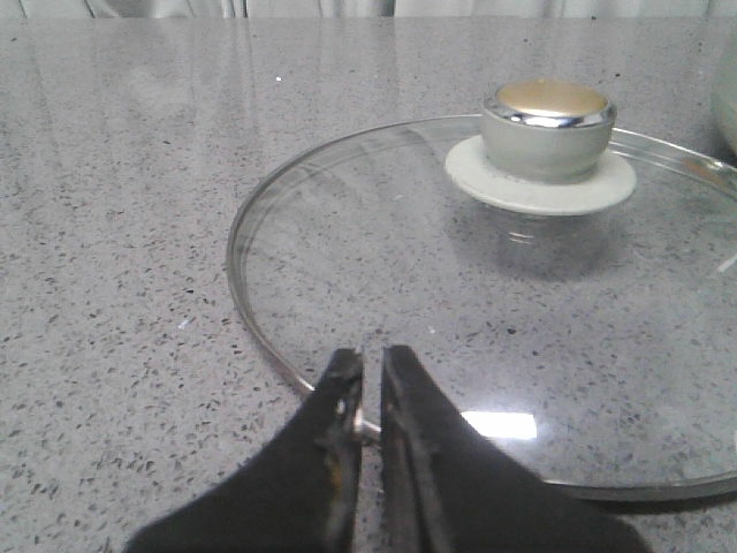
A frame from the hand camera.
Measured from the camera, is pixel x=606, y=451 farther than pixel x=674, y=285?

no

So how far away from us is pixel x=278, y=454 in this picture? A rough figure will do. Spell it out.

three inches

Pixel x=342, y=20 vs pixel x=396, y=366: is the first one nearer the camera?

no

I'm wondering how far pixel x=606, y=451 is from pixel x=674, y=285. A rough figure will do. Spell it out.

four inches

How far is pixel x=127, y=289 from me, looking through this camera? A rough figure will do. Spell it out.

nine inches

